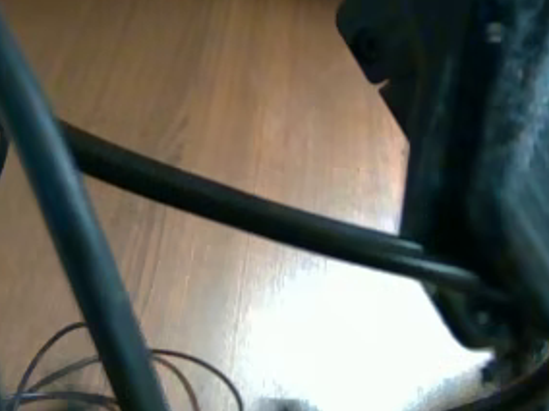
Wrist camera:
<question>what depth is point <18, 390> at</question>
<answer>Roughly 0.392 metres.</answer>
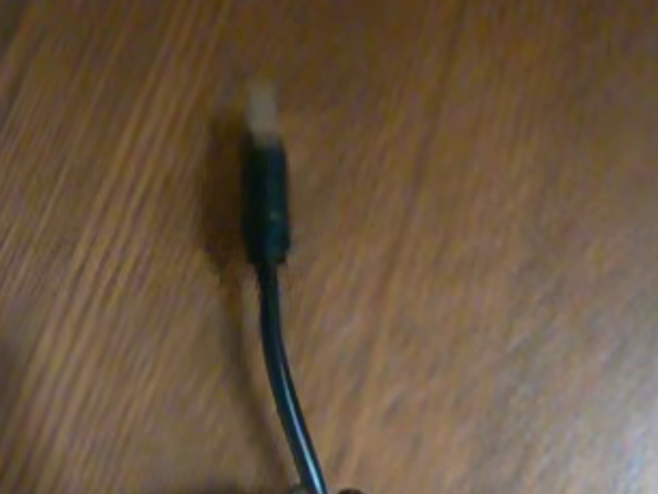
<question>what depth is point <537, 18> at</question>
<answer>Roughly 0.134 metres.</answer>
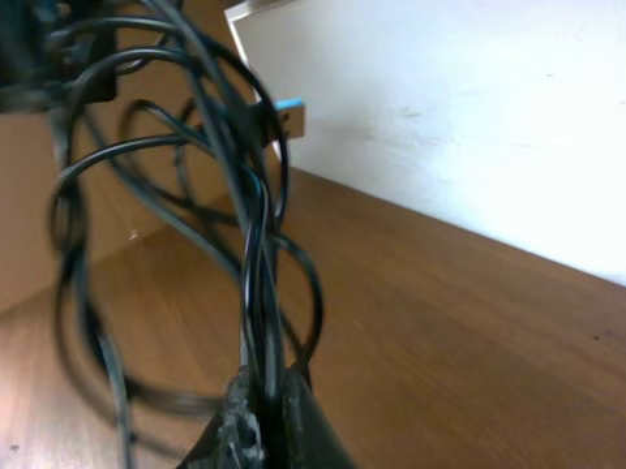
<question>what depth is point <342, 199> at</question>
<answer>Roughly 0.850 metres.</answer>
